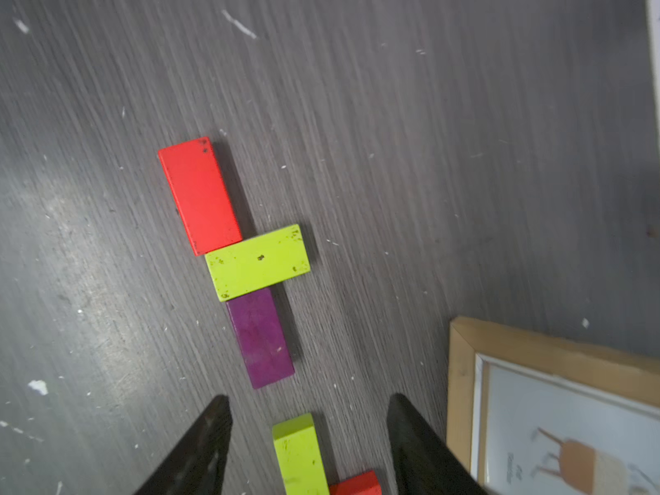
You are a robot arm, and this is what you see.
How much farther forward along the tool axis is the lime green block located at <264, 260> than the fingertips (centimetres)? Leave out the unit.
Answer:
9.0
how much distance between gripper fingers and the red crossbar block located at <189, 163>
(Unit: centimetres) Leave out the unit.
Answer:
13.9
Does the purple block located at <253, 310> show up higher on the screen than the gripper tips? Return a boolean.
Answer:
True
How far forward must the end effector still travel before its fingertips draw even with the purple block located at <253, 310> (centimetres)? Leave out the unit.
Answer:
7.9
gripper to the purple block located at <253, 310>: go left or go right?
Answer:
left
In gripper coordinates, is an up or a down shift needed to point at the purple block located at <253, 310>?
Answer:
down
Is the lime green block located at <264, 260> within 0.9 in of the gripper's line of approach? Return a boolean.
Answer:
False
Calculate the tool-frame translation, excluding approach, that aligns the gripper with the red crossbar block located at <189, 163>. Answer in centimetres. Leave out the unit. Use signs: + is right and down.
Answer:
(-7.4, -5.7)
